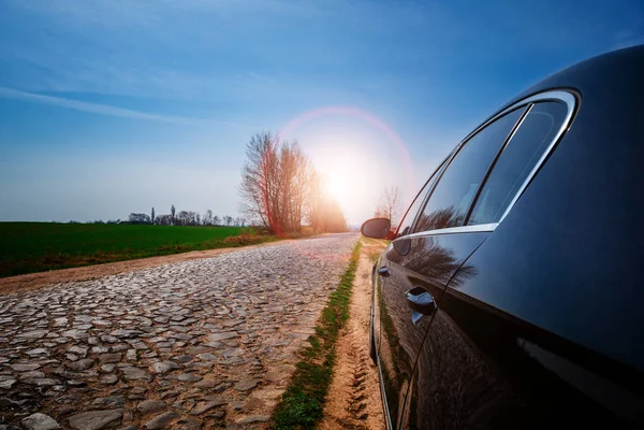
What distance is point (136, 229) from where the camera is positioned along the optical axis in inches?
2125

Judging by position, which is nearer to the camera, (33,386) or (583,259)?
(583,259)

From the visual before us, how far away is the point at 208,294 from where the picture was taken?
6.69 m

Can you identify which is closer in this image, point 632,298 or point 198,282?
point 632,298

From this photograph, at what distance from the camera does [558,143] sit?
0.94 m

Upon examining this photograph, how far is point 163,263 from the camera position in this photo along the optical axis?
39.4ft

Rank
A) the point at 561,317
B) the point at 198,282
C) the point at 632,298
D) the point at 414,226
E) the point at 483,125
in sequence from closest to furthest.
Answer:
the point at 632,298, the point at 561,317, the point at 483,125, the point at 414,226, the point at 198,282

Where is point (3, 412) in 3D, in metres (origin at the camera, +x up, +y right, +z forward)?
(-1.53, -2.47, 2.42)

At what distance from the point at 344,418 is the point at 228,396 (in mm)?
1075

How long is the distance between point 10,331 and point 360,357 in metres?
4.61

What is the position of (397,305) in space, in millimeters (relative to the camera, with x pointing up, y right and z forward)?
(-565, 471, 1947)

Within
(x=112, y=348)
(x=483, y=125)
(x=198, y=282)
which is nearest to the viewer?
(x=483, y=125)

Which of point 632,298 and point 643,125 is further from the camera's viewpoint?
point 643,125

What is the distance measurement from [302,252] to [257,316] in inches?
475

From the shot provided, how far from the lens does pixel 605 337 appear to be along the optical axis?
52 cm

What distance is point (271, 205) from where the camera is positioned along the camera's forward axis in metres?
39.9

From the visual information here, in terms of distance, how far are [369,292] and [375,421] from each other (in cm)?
548

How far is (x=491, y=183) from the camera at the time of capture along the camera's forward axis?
1.43 m

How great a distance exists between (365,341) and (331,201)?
217 feet

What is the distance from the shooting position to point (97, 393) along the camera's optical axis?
2.77 m

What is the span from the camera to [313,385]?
316cm

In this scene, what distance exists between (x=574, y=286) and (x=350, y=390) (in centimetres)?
302

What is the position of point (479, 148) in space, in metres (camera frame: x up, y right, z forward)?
(0.39, 0.93, 1.85)
